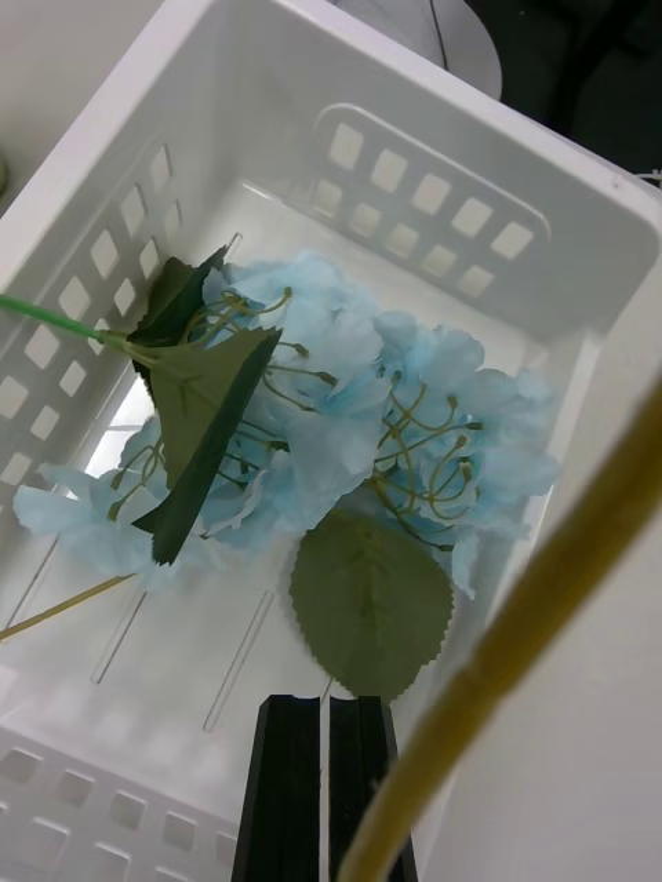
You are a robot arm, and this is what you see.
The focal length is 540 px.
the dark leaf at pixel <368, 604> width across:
91 mm
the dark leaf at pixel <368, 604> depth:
284 mm
